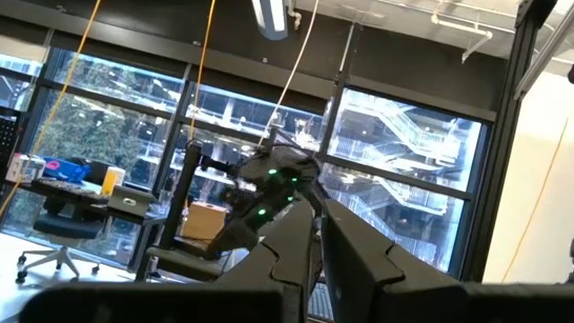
1. camera to the spot at x=417, y=189 distance pls
The spot at x=417, y=189 sits about 3.38 metres away.
2. ok so the spot at x=38, y=51 and the spot at x=67, y=178, which one is further away from the camera in this shot
I think the spot at x=38, y=51.
3. For this image, determine the depth of the spot at x=347, y=20.
Looks like 3.30 metres.
4. Checking: how far is the spot at x=134, y=235 from my camera right now?
About 3.31 metres from the camera.
